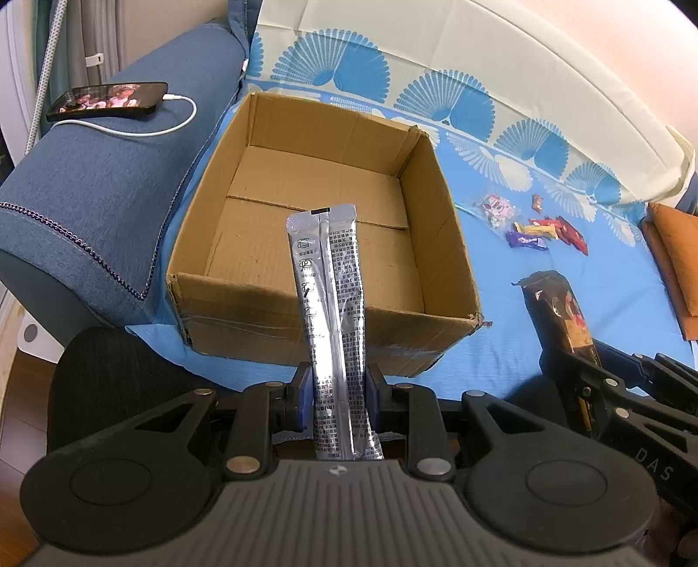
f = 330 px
the point at x=412, y=85 depth (from camera): 0.653 m.
measured depth of the point at x=356, y=414: 0.145 m.
depth at the point at x=514, y=51: 0.556 m.
the point at x=586, y=380/the point at x=230, y=413 closer to camera: The point at x=230, y=413.
depth reading for the point at x=286, y=52: 0.574 m.
